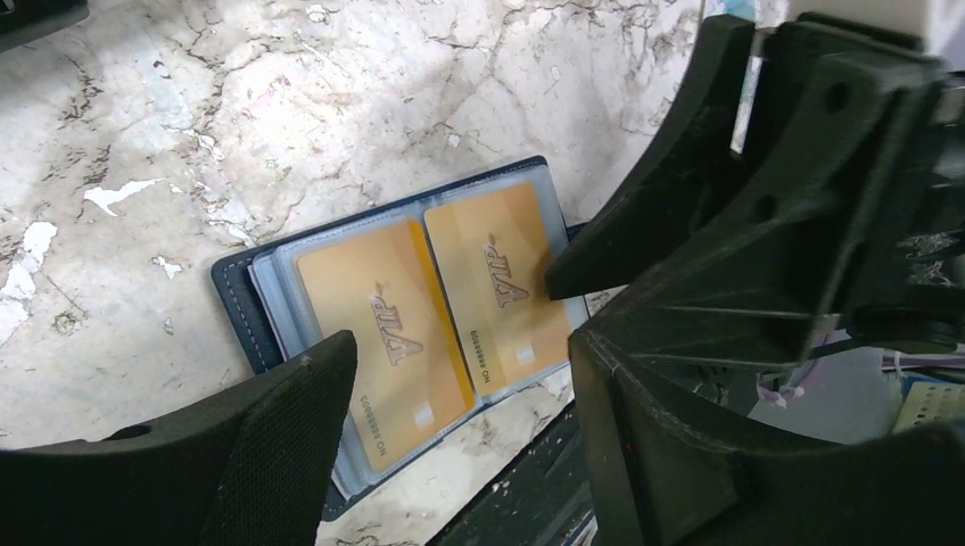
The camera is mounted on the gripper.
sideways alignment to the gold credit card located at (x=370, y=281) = Left 3.7 centimeters
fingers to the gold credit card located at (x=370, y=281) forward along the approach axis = 3.8 centimeters
